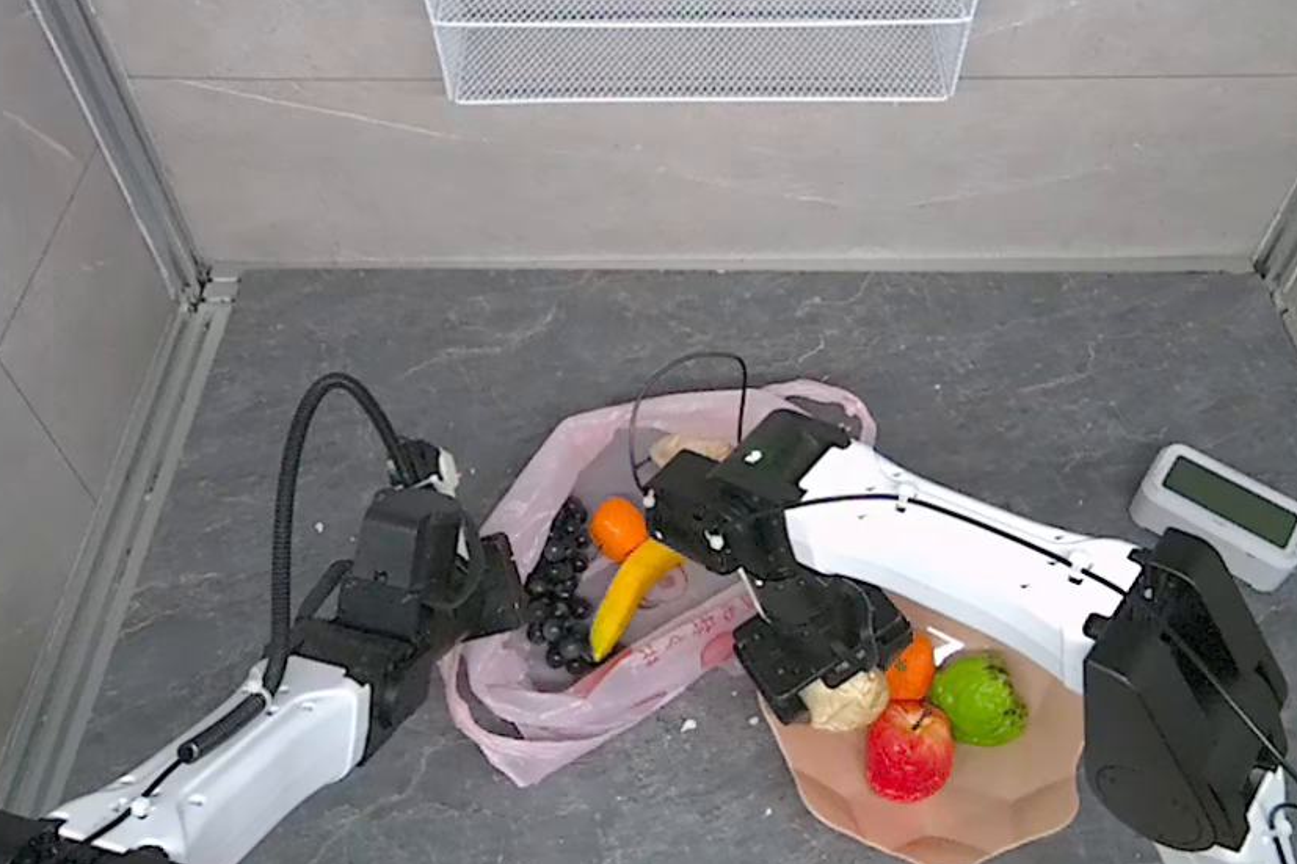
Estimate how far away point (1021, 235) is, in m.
1.239
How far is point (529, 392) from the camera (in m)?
1.131
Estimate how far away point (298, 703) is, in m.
0.587
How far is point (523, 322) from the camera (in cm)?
119.1
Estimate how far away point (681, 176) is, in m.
1.184
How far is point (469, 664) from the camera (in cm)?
83.9
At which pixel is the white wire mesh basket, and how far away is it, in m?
(524, 8), 0.901 m
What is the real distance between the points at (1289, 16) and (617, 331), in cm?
69.9
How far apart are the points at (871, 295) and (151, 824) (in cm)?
89.4
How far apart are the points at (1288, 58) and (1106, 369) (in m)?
0.334
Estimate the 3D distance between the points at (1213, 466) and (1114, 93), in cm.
36.7
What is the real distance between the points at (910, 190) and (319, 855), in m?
0.830
